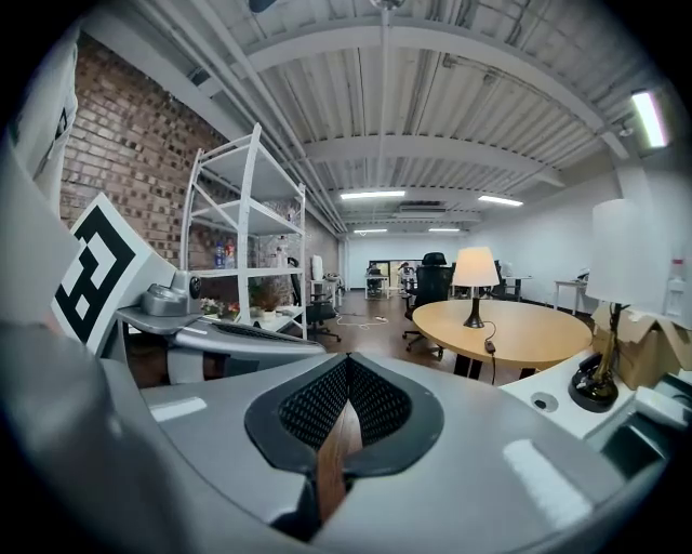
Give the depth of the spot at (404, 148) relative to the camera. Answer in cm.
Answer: about 201.0 cm
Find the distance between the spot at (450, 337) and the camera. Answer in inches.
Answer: about 22.1 in
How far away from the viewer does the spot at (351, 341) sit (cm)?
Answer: about 221.3 cm
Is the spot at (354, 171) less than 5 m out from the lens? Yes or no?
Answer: yes
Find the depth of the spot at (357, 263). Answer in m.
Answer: about 5.532 m
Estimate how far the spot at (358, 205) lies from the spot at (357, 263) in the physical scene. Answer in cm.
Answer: about 191.5 cm
